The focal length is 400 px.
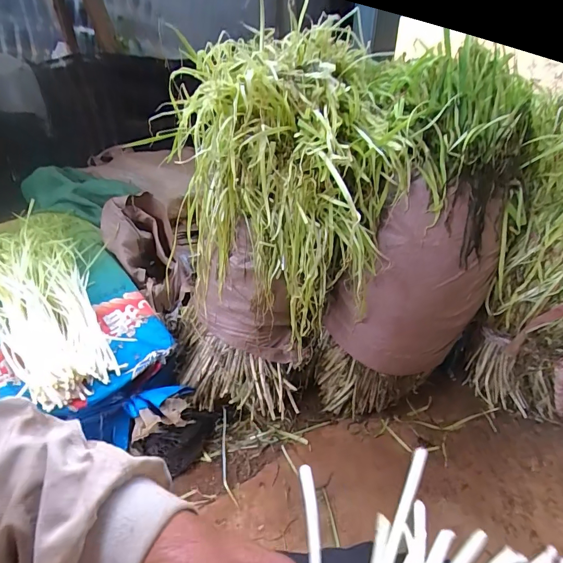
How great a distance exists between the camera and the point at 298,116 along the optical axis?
0.61 meters

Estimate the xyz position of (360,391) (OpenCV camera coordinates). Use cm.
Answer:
(16.4, 22.7, 82.7)

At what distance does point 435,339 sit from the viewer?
0.80 m

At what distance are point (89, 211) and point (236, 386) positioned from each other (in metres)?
0.70

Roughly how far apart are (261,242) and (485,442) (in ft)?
2.06

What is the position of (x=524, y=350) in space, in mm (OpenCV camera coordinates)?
(517, 147, 850)

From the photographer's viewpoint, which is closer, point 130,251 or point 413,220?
point 413,220

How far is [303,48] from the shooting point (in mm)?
674

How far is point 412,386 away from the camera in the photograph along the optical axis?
0.85 metres

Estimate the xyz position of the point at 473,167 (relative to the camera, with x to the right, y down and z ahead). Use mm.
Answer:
(315, -188, 656)

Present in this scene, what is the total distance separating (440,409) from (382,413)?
13.4cm

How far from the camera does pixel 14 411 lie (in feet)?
0.94

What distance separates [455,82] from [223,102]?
1.219 feet

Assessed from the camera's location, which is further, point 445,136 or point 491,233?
point 491,233

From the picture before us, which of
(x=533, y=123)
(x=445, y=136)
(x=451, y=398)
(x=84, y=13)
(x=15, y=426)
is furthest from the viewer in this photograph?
(x=84, y=13)

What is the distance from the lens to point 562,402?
2.889ft

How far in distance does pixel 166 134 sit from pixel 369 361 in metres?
0.57

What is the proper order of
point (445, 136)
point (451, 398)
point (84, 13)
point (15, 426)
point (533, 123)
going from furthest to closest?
1. point (84, 13)
2. point (451, 398)
3. point (533, 123)
4. point (445, 136)
5. point (15, 426)

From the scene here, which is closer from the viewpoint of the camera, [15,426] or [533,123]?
[15,426]

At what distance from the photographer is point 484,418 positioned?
87.5 cm

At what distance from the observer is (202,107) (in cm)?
60.1

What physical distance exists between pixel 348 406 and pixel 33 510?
69.0cm

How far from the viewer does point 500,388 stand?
896 millimetres
